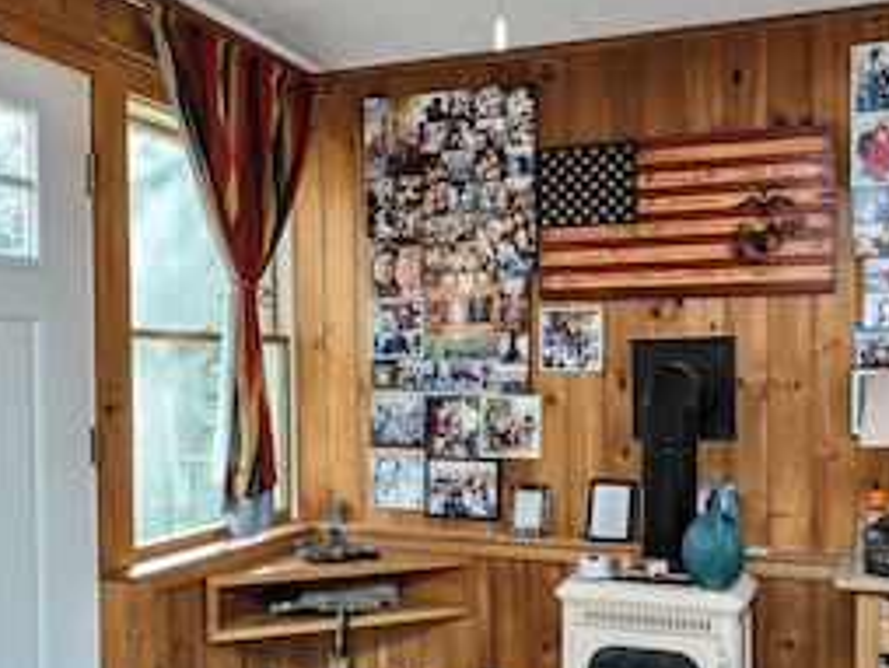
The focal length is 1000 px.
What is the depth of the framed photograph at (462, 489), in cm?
381.6
